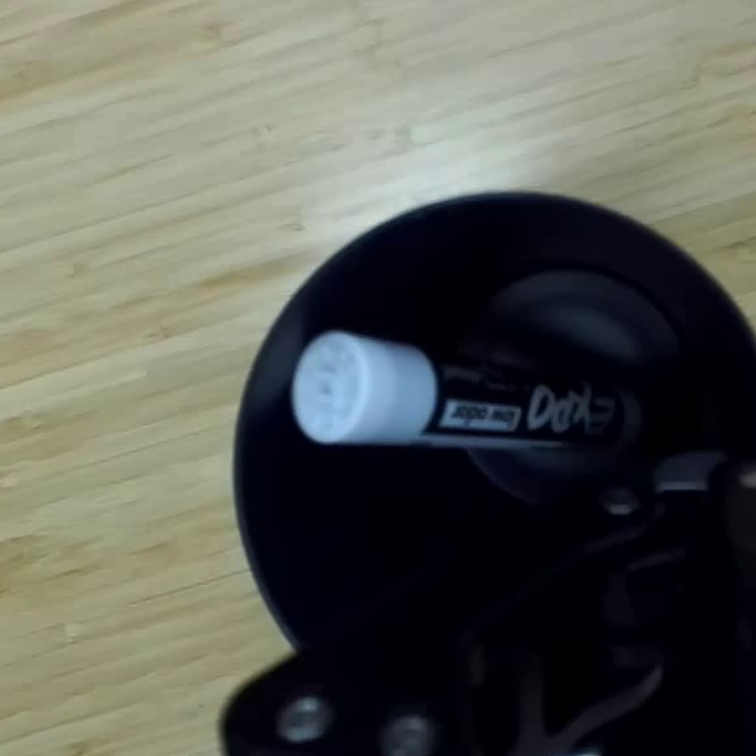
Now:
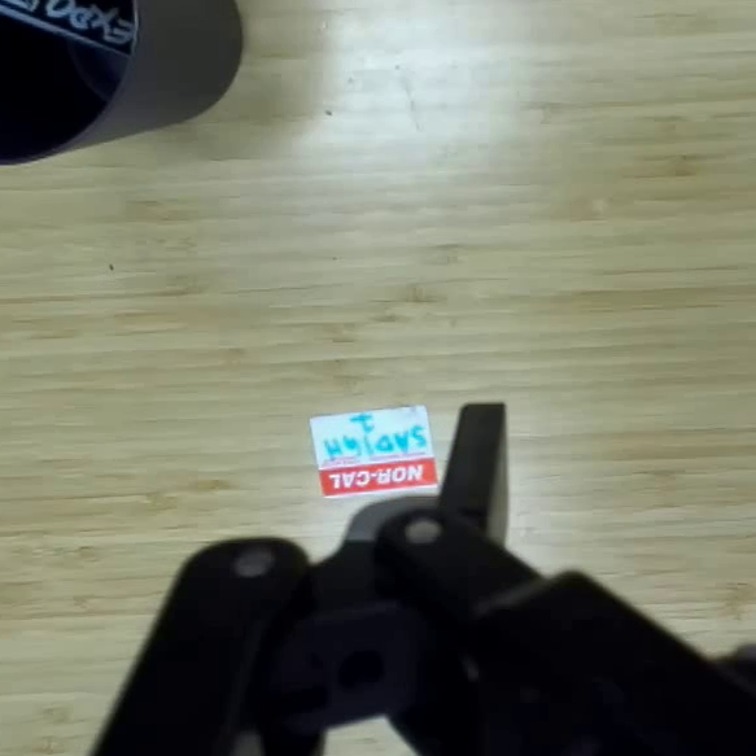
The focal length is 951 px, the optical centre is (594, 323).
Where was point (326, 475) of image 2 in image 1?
out of view
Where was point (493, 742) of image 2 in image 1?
on the gripper
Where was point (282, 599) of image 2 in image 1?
on the gripper
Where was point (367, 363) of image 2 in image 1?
out of view
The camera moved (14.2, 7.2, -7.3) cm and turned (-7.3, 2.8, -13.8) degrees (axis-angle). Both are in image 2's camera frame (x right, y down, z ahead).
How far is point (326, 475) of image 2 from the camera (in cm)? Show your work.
Match in image 1: out of view, so can't triangulate
Estimated depth ≈ 41.6 cm
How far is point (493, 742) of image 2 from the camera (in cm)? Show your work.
Match in image 1: it moves with the camera, so can't triangulate
Estimated depth ≈ 9.7 cm
